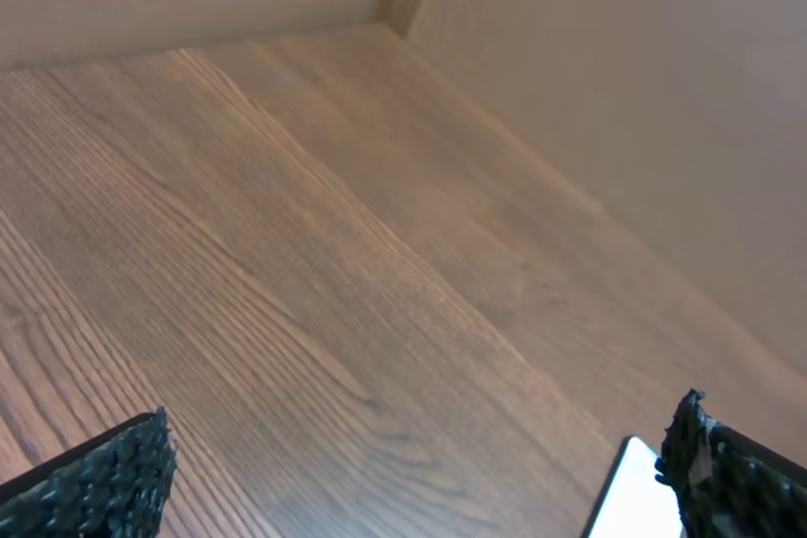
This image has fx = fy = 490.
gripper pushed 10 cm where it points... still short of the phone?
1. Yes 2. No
1. Yes
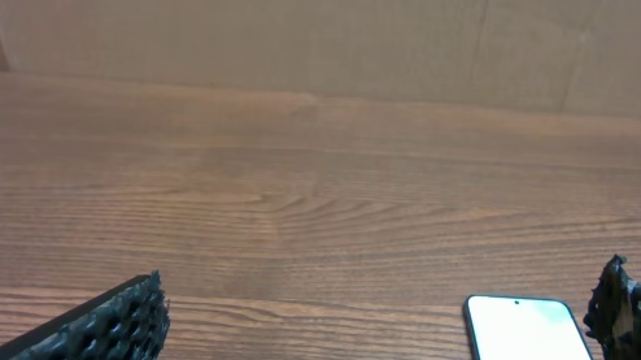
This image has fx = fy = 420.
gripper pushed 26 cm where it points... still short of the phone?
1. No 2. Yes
1. No
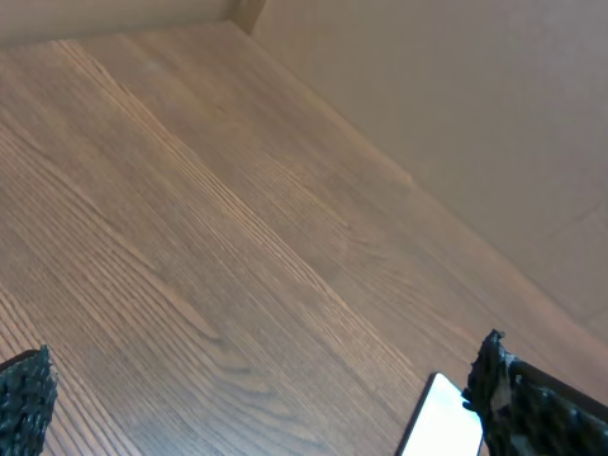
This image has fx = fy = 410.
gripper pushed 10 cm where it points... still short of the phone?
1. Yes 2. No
1. Yes
